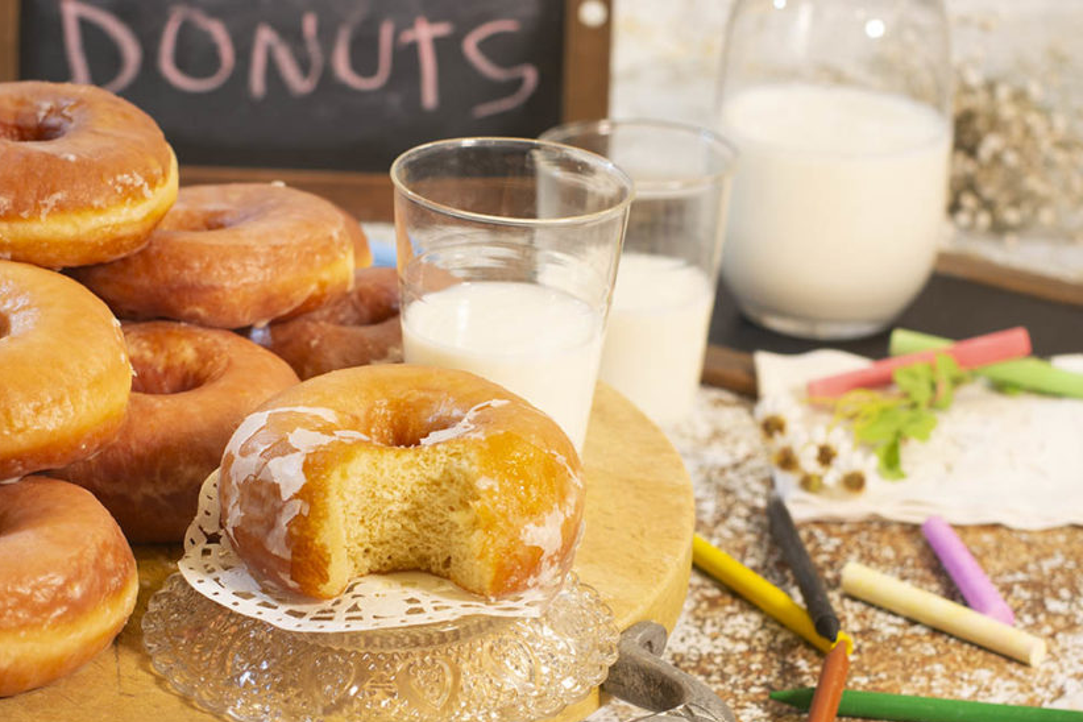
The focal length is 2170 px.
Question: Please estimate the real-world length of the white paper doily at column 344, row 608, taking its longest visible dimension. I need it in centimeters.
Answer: 9.1 cm.

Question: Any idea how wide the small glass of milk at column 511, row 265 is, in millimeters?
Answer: 65 mm.

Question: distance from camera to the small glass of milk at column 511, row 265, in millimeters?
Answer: 622 mm.

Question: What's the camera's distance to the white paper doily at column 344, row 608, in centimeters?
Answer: 54.2 cm.

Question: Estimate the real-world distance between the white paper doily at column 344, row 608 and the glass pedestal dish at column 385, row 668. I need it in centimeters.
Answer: 1.8 cm.

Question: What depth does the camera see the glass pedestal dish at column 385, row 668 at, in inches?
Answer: 21.4 in.

